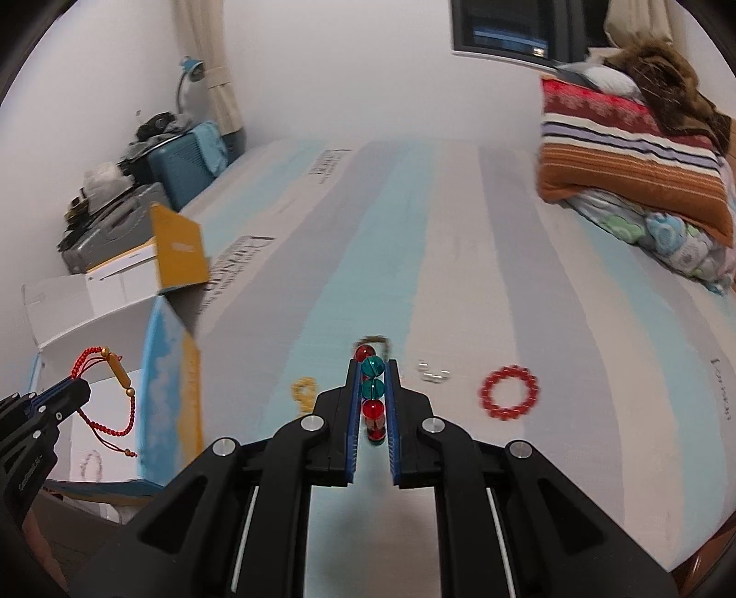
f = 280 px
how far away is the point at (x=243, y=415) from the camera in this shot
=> About 0.30 metres from the camera.
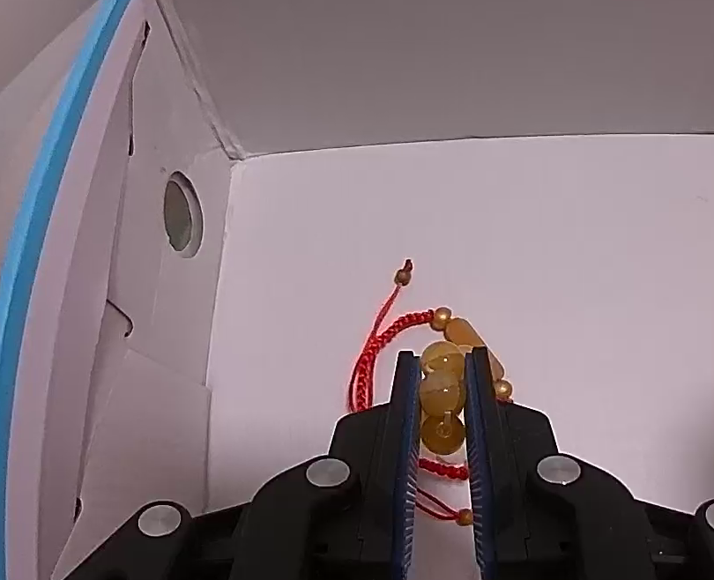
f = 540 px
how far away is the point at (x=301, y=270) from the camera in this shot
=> About 0.23 metres from the camera.
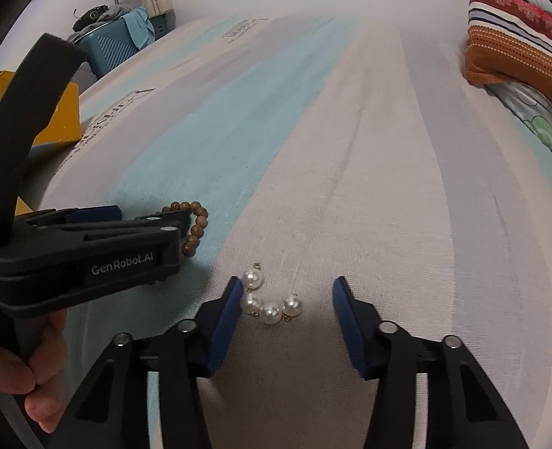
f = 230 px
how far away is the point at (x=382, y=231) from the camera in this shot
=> About 0.14 metres from the camera.
